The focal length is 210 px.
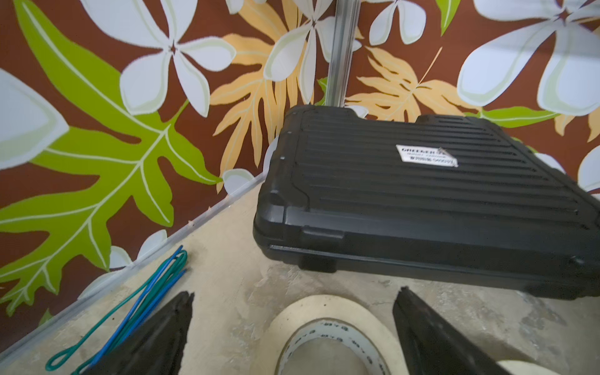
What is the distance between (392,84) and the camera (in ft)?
1.50

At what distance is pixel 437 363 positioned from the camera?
73 mm

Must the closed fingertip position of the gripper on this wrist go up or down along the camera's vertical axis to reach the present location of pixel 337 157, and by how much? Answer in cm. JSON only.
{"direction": "up", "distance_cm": 8.1}

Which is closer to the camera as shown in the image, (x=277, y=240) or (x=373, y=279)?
(x=277, y=240)

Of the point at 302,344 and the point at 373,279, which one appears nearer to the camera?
the point at 302,344

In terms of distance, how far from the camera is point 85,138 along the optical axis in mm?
188

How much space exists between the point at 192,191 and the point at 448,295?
1.102 feet

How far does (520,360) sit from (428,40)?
17.50 inches

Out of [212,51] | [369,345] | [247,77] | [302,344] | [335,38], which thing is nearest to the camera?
[369,345]

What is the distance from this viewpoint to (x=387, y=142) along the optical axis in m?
0.29

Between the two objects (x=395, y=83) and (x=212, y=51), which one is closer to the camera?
(x=212, y=51)

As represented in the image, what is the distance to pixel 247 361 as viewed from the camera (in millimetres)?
170

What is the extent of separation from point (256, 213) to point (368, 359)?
14.3 centimetres

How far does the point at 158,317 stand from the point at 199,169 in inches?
9.87

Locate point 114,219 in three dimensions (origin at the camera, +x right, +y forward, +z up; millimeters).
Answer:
(-204, 234, -37)

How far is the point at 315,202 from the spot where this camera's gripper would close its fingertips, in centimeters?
11.3

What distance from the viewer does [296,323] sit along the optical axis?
0.525 ft

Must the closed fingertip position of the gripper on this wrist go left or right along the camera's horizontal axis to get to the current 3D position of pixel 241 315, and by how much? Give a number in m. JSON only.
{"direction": "left", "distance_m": 0.052}

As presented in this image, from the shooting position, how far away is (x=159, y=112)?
0.23m

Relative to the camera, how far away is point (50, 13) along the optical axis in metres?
0.15

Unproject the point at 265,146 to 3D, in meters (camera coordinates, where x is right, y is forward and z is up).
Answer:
(-0.062, 0.404, 0.068)

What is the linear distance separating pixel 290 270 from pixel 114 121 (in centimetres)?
22.2

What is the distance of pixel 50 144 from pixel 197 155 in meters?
0.13

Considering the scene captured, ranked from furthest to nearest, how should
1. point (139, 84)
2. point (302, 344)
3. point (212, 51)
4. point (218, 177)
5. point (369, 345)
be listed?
point (218, 177), point (212, 51), point (139, 84), point (302, 344), point (369, 345)

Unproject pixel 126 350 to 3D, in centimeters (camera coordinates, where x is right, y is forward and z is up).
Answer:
(-5.1, 6.3, -4.6)

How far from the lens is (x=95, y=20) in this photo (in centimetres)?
16.6

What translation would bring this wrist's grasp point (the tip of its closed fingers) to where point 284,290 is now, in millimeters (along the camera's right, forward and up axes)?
(-13, 119, -51)
